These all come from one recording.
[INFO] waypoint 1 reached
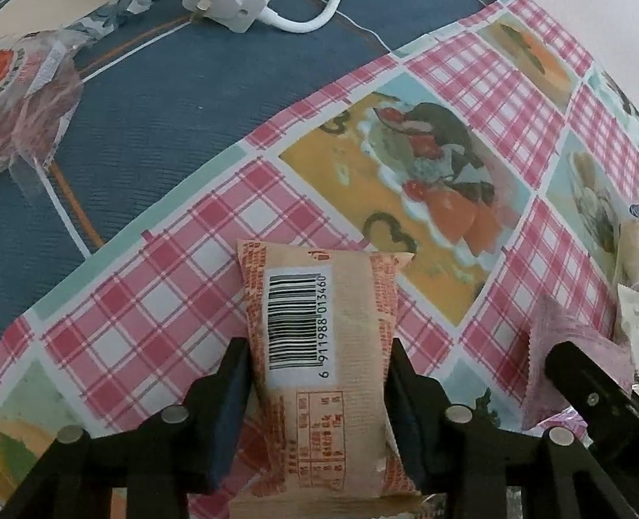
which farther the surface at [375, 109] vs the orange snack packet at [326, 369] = The surface at [375, 109]
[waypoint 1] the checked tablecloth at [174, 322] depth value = 12 cm
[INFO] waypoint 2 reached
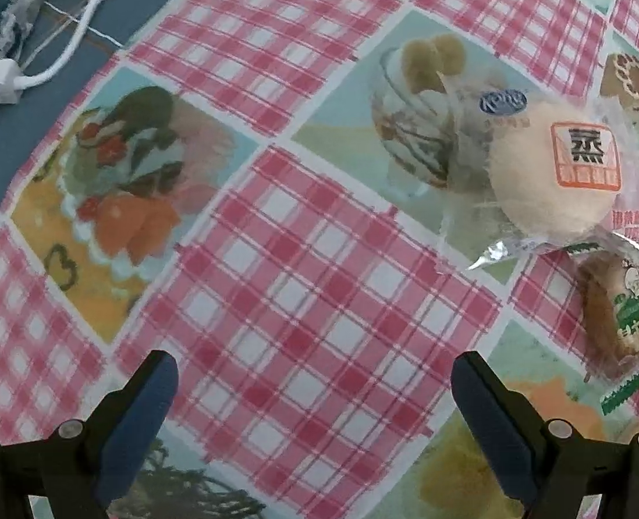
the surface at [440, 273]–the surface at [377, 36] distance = 12 cm
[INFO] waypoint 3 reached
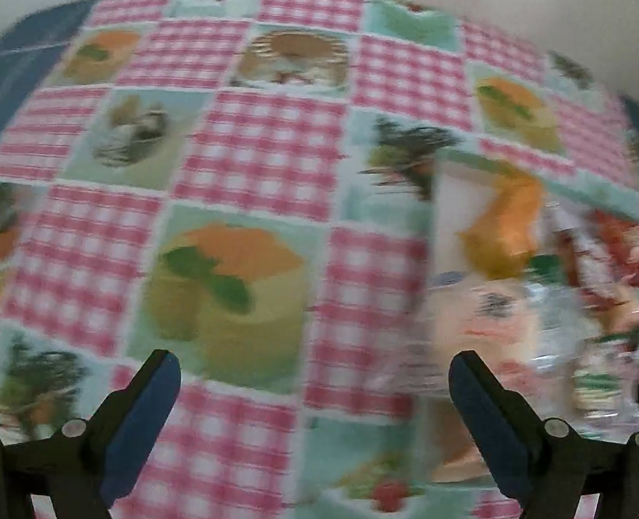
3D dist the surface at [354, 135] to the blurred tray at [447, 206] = 9 cm
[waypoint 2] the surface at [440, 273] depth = 13 cm
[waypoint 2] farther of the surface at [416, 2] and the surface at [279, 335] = The surface at [416, 2]
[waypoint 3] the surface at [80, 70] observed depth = 30 cm
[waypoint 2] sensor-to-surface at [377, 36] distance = 15 cm
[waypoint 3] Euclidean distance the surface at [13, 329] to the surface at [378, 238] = 28 cm
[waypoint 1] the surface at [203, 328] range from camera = 12 cm
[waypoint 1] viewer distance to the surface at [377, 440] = 9 cm
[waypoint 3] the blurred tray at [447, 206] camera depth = 26 cm
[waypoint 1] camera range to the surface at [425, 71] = 21 cm
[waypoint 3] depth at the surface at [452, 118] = 30 cm
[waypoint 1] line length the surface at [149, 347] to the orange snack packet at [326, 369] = 7 cm
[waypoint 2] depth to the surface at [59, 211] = 14 cm
